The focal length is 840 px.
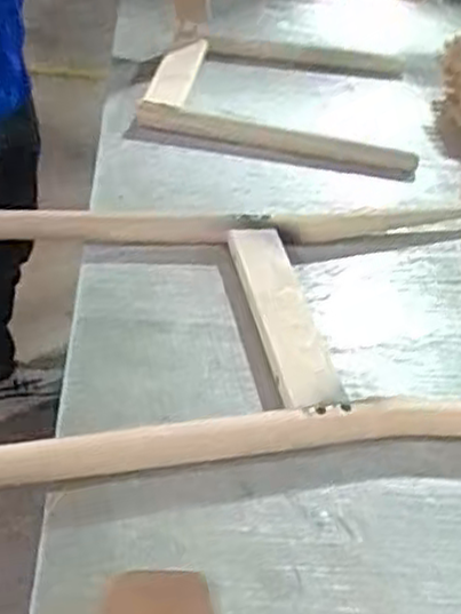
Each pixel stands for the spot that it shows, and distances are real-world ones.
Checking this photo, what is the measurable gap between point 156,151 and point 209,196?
0.108m

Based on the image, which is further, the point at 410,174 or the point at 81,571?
the point at 410,174

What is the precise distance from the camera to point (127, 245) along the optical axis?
1029mm

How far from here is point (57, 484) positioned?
27.77 inches

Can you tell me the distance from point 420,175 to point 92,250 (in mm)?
523

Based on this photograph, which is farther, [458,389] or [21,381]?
[21,381]

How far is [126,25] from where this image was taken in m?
1.858

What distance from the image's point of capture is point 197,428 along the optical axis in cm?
73.7

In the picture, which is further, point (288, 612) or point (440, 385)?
point (440, 385)

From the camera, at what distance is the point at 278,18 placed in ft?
6.166

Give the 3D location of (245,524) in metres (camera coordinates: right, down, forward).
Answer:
(0.013, 0.183, 0.695)

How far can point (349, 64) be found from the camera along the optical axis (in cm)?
164.6

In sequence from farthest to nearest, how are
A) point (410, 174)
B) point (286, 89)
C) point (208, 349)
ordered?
point (286, 89) → point (410, 174) → point (208, 349)

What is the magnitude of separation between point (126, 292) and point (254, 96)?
63.2cm

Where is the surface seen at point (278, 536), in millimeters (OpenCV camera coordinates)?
(40, 193, 690)

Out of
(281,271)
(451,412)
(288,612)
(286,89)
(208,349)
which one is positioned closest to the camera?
(288,612)

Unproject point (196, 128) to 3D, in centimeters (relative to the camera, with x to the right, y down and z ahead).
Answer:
(-5.0, -26.6, 129.5)

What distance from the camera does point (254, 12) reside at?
1.821 metres

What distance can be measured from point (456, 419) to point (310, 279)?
0.287m

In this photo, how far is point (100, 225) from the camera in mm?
1010

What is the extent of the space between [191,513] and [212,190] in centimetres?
58.2

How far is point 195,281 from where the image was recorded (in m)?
0.980

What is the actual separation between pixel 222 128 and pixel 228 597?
83.2cm
